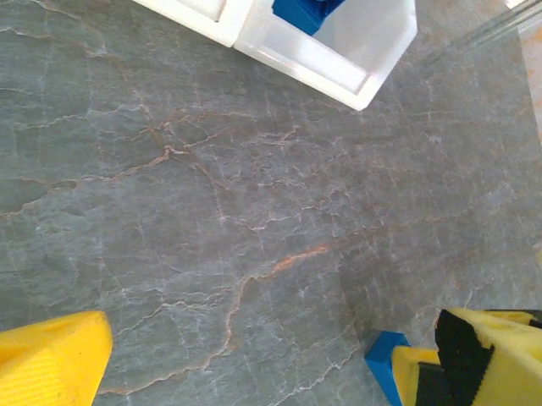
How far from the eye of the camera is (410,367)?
0.611ft

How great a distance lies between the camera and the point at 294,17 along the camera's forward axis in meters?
0.249

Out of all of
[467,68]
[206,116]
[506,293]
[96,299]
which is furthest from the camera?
[467,68]

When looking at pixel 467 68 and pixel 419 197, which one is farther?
pixel 467 68

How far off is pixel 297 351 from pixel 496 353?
172mm

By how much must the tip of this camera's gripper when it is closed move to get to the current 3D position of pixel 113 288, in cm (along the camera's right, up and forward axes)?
(-8.0, -0.9, 7.7)

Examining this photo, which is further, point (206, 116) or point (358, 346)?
point (358, 346)

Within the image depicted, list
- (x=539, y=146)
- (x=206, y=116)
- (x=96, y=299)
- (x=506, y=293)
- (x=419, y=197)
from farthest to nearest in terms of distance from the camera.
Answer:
(x=539, y=146)
(x=506, y=293)
(x=419, y=197)
(x=206, y=116)
(x=96, y=299)

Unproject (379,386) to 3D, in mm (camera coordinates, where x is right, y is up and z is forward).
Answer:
(89, -143, 259)

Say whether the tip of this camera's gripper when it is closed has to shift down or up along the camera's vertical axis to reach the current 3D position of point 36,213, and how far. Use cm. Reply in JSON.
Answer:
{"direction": "up", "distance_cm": 3.0}

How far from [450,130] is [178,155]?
0.353m

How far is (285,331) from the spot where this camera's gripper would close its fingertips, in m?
0.139

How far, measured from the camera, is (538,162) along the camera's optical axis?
1.857ft

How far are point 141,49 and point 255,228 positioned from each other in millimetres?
134

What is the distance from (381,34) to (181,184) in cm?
19.5

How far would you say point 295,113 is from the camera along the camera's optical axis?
10.52 inches

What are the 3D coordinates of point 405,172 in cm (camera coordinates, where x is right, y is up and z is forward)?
(14.0, 3.1, 33.7)

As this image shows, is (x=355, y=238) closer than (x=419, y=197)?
Yes

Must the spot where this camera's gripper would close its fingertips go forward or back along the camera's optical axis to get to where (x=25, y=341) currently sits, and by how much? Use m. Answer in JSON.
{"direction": "back", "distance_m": 0.020}

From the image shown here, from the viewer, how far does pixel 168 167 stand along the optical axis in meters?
0.200

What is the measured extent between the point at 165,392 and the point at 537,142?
2.309ft

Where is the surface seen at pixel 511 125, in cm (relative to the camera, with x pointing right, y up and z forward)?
(39.4, 12.6, 53.1)

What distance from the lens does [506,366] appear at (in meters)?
0.067

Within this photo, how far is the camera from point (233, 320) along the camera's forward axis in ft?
0.667

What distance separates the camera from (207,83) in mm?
226

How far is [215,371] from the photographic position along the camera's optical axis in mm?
191

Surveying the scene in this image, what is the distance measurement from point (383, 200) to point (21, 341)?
0.940 feet
